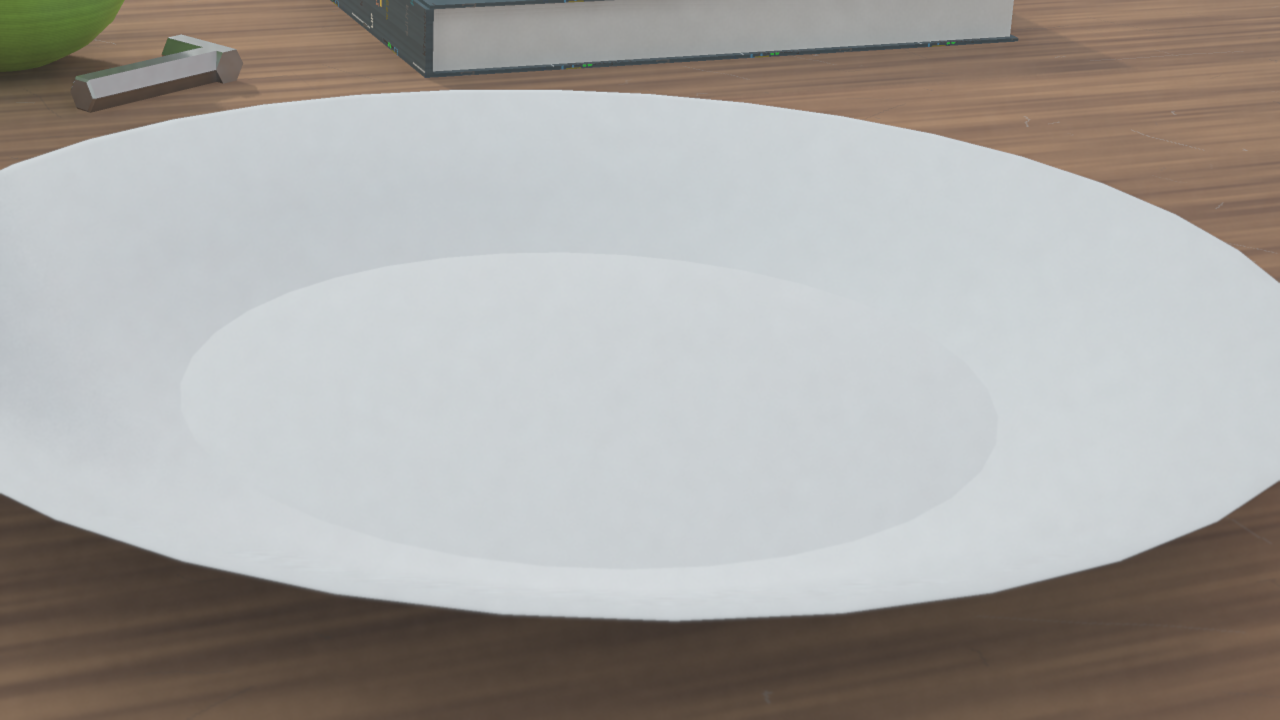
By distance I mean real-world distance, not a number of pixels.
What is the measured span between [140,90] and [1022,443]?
10.21 inches

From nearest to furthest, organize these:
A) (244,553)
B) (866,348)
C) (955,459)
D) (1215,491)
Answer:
(244,553) < (1215,491) < (955,459) < (866,348)

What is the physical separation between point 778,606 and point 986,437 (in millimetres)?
107

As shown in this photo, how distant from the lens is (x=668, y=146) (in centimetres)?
48.7

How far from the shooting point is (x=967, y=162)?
472mm

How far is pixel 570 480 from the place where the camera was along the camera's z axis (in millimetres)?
364

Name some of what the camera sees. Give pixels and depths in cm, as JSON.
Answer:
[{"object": "hex key", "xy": [158, 74], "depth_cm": 56.0}]

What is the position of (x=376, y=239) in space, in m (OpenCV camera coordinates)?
(-0.050, -0.023, 0.455)

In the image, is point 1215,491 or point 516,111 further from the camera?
point 516,111

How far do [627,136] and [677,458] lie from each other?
13.1 cm

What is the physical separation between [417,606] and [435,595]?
0.151 ft

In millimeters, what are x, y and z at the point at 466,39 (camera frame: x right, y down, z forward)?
(-43, -79, 593)

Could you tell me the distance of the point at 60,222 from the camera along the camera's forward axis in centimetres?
42.4

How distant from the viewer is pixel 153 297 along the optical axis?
1.366ft

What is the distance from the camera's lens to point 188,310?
417mm

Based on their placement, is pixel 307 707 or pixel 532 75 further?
pixel 532 75

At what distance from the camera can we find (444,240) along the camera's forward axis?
46.0 centimetres

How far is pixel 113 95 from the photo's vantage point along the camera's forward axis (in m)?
0.549
